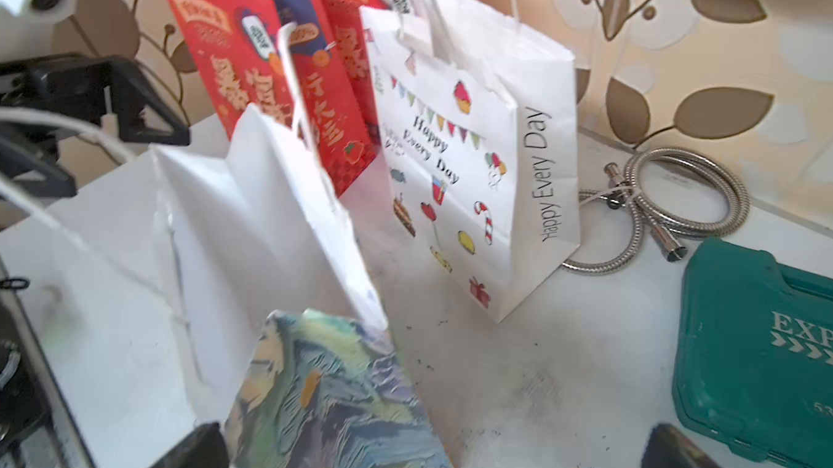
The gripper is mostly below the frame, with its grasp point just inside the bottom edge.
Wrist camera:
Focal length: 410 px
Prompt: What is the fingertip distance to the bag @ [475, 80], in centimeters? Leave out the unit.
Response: 23.6

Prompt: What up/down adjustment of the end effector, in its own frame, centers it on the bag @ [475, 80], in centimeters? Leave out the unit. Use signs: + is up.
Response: 4.0

